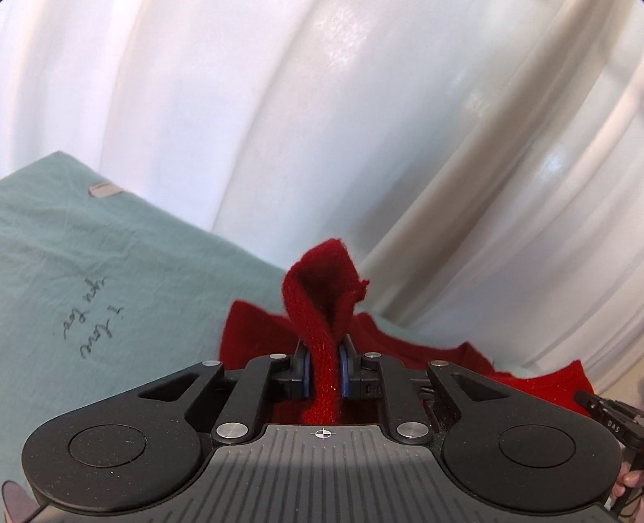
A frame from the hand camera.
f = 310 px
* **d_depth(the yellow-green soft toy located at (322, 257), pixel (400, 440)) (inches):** no yellow-green soft toy in this image
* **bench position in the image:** not in frame
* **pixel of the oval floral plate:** not in frame
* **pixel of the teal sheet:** (96, 251)
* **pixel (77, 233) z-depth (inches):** 9.6
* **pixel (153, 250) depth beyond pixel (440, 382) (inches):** 8.1
